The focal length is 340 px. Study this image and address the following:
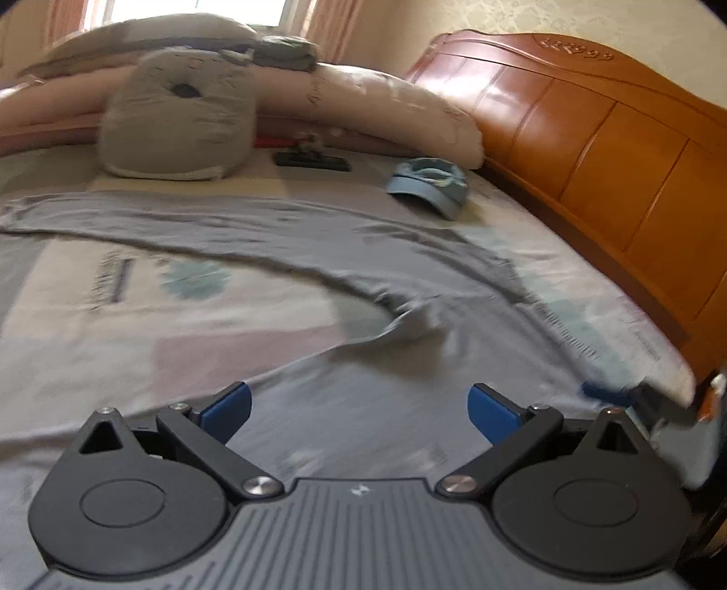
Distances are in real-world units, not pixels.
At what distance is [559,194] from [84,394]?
1072 millimetres

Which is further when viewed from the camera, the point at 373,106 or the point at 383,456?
the point at 373,106

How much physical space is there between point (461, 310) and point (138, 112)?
2.009ft

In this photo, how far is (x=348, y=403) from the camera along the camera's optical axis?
25.1 cm

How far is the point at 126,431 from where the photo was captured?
7.2cm

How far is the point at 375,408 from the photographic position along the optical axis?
0.254 meters

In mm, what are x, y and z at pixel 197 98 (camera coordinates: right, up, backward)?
(-300, 385, -485)

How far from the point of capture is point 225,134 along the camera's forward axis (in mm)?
487

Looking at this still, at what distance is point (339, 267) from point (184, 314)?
0.182 m

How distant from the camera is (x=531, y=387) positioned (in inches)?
12.57

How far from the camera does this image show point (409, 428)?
24.8 centimetres

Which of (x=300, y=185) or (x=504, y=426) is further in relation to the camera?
(x=300, y=185)

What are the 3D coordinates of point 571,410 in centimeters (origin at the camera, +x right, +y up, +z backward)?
(23.0, -11.4, -30.5)

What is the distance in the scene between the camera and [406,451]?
231 millimetres

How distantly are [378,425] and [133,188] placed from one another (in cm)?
48.5

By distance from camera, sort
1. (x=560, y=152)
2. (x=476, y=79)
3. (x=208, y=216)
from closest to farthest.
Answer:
(x=208, y=216)
(x=560, y=152)
(x=476, y=79)

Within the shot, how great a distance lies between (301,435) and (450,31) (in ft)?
6.451

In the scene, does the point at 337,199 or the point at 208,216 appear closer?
the point at 208,216

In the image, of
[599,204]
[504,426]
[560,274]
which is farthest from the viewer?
[599,204]

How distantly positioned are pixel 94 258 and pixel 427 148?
84.6cm

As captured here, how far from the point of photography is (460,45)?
1.182m

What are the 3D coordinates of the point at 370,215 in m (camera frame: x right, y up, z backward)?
(0.015, 0.141, -0.512)

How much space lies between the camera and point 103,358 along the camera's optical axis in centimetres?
21.2
